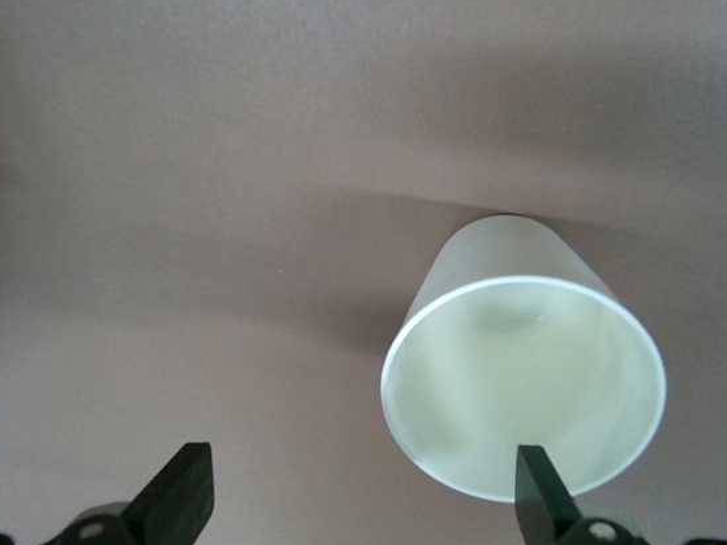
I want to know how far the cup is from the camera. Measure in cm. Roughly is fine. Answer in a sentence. I'd estimate 17 cm.
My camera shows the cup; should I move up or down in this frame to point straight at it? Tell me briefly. Up, toward the cup.
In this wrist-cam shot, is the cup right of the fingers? yes
